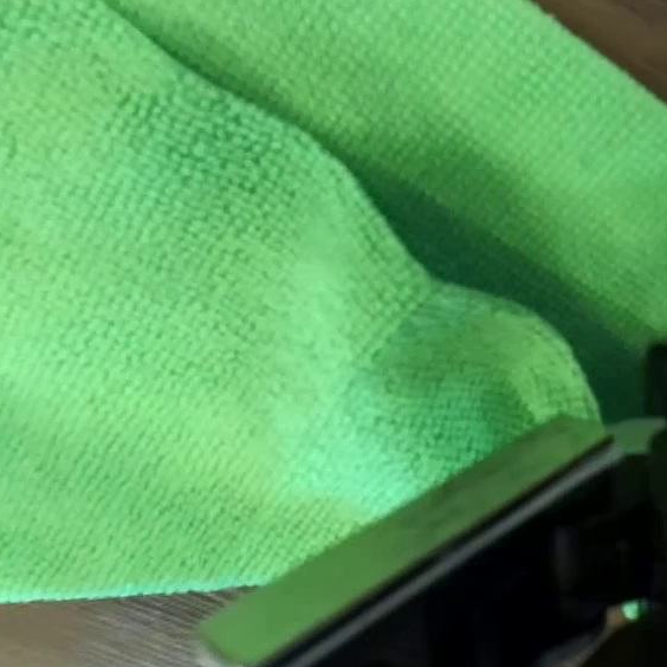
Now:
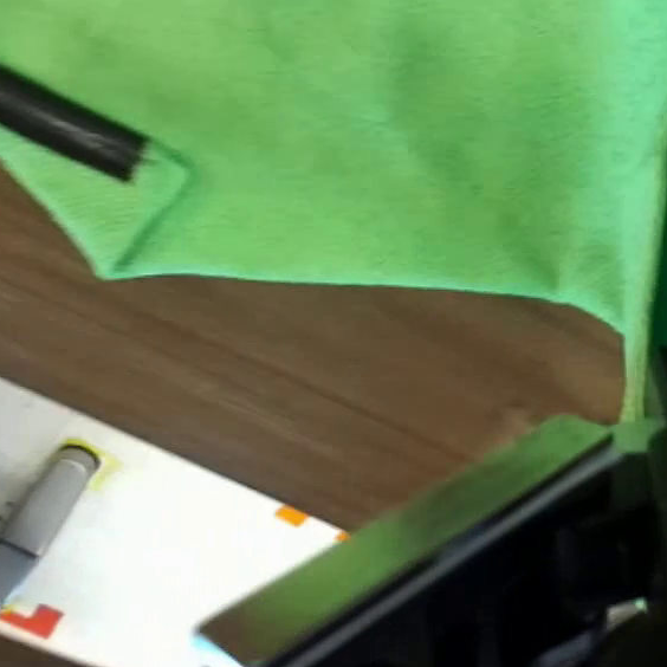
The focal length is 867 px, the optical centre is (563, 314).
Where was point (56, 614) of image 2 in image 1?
out of view
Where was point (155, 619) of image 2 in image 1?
out of view
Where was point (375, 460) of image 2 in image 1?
out of view
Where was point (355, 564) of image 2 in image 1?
on the gripper
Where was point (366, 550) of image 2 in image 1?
on the gripper
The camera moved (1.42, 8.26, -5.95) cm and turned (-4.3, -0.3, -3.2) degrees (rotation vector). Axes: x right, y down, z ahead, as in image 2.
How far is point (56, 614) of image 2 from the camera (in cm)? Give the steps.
In image 1: out of view, so can't triangulate
Estimated depth ~ 149.9 cm
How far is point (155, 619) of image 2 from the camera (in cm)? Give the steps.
In image 1: out of view, so can't triangulate
Estimated depth ~ 149.1 cm
